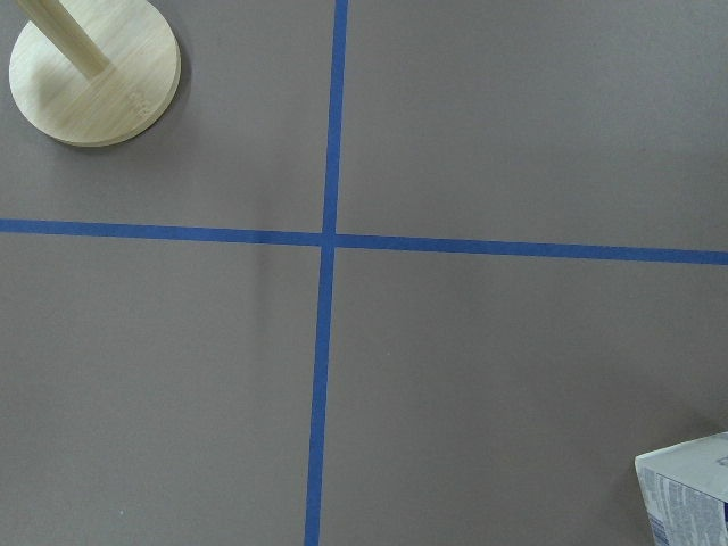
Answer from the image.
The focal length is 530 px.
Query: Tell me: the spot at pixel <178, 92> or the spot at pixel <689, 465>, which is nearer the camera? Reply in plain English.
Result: Pretty sure it's the spot at pixel <689, 465>.
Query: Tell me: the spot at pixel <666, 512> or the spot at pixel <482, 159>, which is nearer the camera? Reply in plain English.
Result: Pretty sure it's the spot at pixel <666, 512>.
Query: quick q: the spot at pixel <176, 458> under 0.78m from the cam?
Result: Yes.
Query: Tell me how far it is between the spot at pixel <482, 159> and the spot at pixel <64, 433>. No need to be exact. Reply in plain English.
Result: Straight line: 0.36m.
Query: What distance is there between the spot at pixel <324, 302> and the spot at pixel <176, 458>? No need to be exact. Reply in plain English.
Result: Looks like 0.15m.
